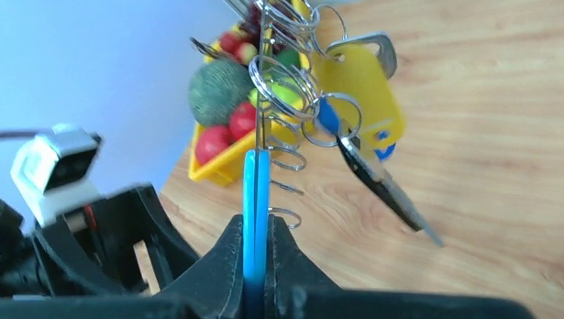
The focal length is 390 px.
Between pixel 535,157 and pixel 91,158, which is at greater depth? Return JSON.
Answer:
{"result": "pixel 535,157"}
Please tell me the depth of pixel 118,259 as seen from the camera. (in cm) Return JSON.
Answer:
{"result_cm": 30.8}
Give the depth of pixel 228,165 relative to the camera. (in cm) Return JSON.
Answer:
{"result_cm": 60.0}
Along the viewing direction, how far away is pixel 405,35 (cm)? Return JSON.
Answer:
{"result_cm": 54.6}
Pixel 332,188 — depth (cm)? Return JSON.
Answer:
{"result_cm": 48.7}
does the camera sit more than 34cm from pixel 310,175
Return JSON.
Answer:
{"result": true}
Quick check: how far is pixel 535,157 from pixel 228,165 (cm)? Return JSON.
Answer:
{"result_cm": 39.0}
